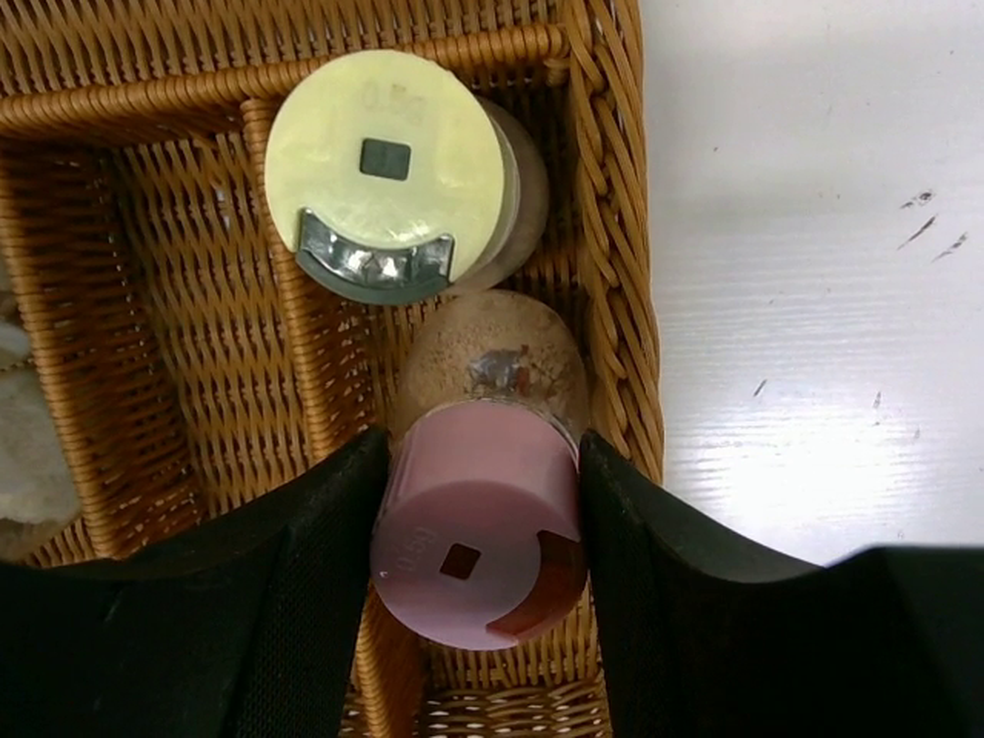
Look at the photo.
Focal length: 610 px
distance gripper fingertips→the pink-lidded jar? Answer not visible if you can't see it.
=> That's about 34 millimetres.
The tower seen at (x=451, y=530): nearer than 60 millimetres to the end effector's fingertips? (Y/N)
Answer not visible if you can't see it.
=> not visible
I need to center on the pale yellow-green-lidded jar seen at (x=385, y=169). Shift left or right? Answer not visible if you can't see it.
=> Left for the pale yellow-green-lidded jar seen at (x=385, y=169).
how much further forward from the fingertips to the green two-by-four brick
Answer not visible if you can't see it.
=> not visible
